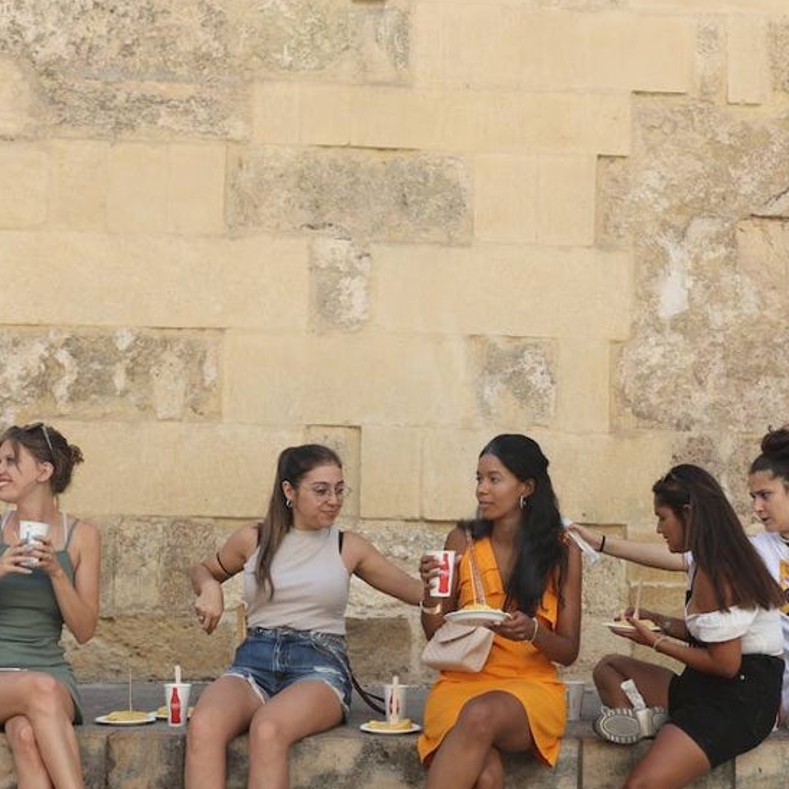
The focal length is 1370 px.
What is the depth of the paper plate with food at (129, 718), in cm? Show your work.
Edge pixels: (94, 718), (157, 718)
Real span ~ 19.5 cm
Span in pixels = 157 - 94 = 63 px
Distance from the camera = focal length * real span / span in pixels = 1370 * 19.5 / 63 = 424.0 cm
